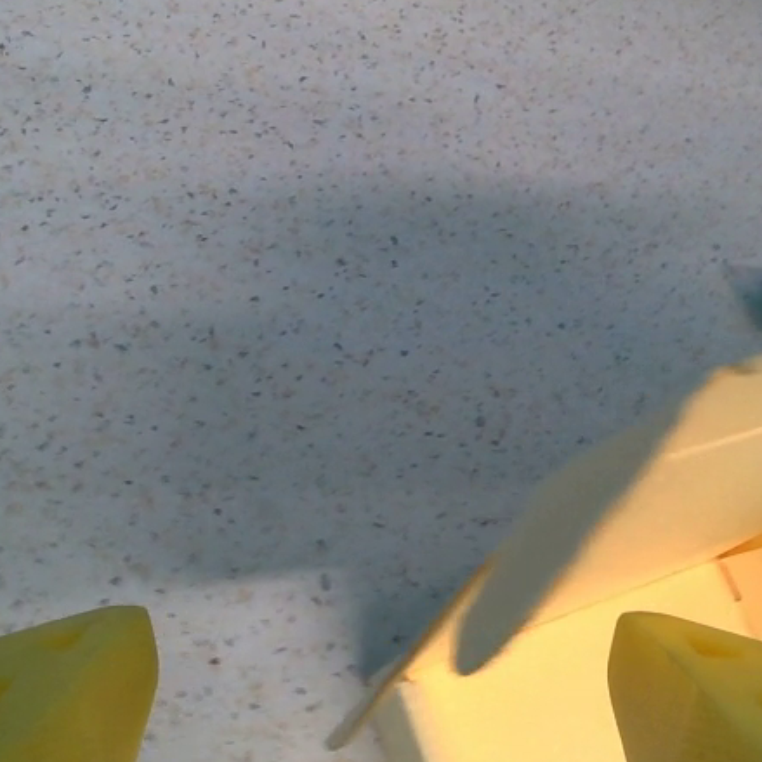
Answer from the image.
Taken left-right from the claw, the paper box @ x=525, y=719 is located 4.6 cm to the right.
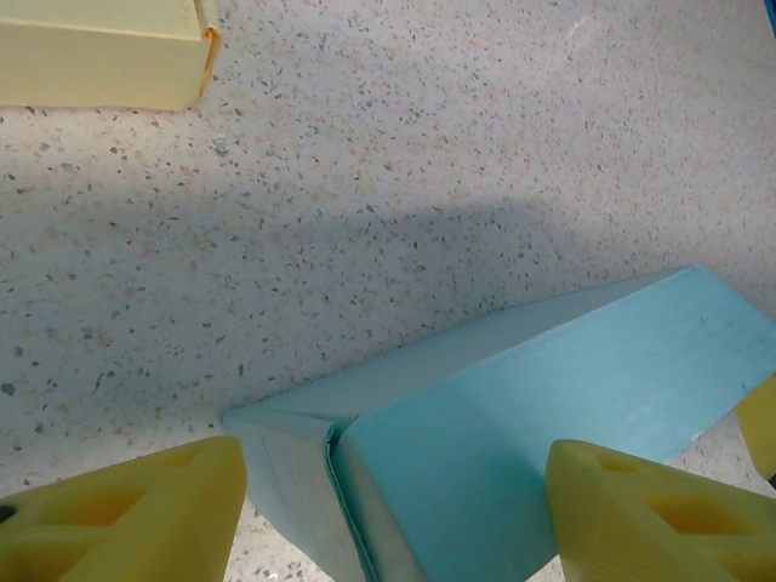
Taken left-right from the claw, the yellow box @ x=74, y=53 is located 10.4 cm to the left.
